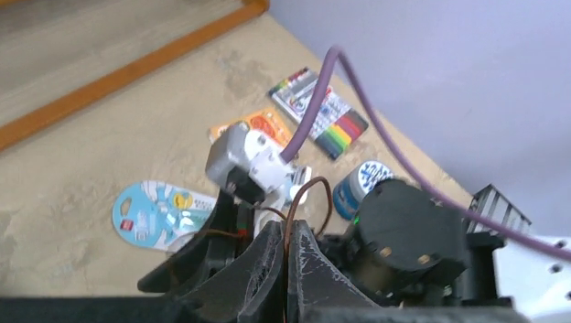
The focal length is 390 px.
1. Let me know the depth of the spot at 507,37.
52 cm.
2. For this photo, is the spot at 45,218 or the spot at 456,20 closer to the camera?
The spot at 45,218.
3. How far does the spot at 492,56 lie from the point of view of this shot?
55 cm.
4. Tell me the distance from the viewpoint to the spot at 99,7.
56 cm.
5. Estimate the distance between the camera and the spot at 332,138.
59 cm.
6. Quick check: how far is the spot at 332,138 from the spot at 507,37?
28 cm.
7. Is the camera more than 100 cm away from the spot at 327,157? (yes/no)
No.
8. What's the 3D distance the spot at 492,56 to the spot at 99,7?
56 cm.
